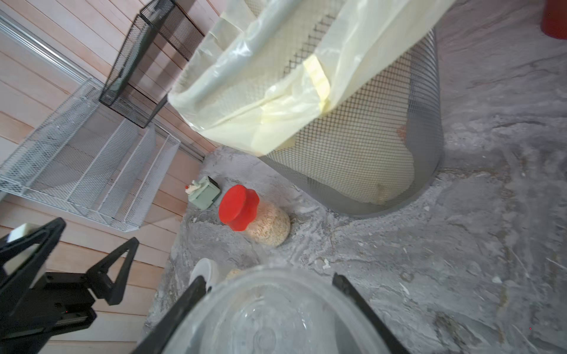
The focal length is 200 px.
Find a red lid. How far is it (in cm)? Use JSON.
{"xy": [239, 203], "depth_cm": 31.4}
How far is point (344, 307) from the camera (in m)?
0.078
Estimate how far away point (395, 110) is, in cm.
17.8
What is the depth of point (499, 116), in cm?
25.6
